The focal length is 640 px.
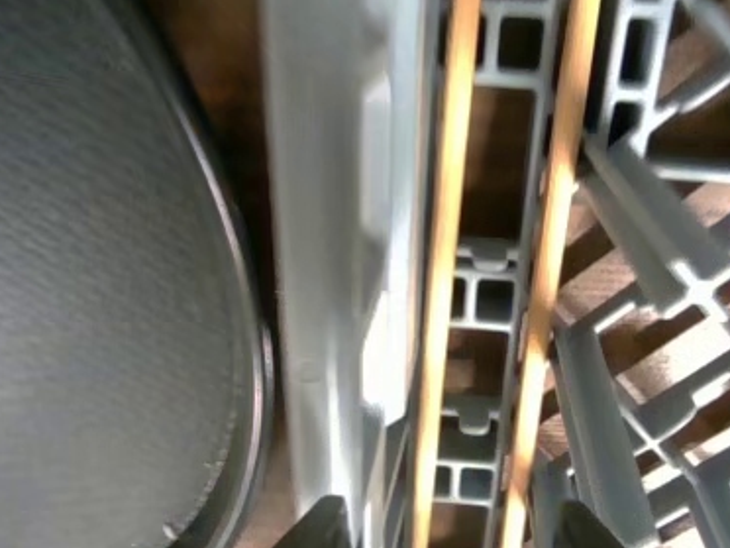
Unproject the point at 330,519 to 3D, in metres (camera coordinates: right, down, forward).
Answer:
(-0.004, 0.033, 0.085)

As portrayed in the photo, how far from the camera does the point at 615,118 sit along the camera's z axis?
156 millimetres

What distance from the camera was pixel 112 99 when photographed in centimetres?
18.8

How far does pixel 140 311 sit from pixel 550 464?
5.65 inches

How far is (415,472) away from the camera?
7.85 inches

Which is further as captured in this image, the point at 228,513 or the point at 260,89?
the point at 228,513

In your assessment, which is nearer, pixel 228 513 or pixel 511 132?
pixel 511 132

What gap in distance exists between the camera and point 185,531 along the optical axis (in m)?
0.256

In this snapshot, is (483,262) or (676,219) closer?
(676,219)

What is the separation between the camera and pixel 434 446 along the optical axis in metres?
0.194

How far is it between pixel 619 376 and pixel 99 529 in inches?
8.28

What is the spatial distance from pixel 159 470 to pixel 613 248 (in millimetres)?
181

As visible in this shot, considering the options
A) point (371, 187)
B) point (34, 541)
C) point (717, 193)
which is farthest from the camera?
point (34, 541)

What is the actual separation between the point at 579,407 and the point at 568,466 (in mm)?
64

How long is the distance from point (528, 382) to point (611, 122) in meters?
0.074

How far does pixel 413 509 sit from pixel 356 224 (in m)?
0.139

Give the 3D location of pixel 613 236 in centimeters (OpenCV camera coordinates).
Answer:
(5.0, -0.7, 12.3)

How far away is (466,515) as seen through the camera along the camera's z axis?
0.226m

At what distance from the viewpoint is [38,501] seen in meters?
0.261

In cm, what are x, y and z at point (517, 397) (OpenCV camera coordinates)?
(4.6, 3.7, 18.6)

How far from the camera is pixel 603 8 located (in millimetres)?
146

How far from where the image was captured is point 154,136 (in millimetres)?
190

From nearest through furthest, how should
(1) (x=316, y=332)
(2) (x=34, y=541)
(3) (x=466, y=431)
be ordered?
(1) (x=316, y=332) < (3) (x=466, y=431) < (2) (x=34, y=541)
